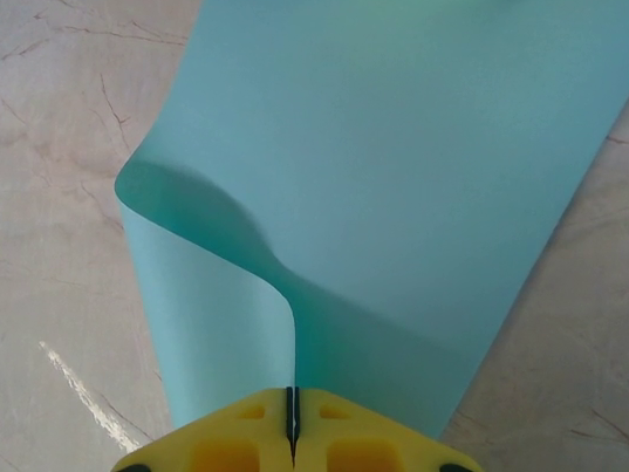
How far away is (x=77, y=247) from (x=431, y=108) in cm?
10.3

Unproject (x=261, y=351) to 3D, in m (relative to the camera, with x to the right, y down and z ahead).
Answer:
(-0.012, 0.027, 0.105)

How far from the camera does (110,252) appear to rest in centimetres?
12.5

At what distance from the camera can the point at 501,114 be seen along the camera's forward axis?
89mm

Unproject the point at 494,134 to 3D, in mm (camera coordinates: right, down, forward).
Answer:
(34, -19, 89)

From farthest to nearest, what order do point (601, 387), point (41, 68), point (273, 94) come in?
point (41, 68) → point (273, 94) → point (601, 387)

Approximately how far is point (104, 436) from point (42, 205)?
7.1cm

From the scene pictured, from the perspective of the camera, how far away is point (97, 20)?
0.417 feet

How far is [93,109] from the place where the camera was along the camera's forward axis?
128 millimetres

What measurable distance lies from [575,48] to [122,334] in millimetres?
123

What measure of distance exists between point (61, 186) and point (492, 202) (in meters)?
0.117

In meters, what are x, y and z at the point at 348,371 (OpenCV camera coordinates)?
(0.007, 0.029, 0.098)

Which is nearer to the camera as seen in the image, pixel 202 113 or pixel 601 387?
pixel 601 387

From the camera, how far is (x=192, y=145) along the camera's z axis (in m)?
0.114

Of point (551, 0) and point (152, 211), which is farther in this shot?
point (152, 211)

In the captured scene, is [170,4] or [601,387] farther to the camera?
[170,4]

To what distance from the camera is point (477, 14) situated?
0.297ft

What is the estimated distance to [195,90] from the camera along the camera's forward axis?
114 millimetres

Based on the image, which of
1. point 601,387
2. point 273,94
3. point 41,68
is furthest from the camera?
point 41,68

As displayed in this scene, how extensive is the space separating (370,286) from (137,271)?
0.063 m

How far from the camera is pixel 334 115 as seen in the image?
0.101 metres

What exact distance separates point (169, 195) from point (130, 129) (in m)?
0.024

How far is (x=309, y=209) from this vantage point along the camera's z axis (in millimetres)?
102
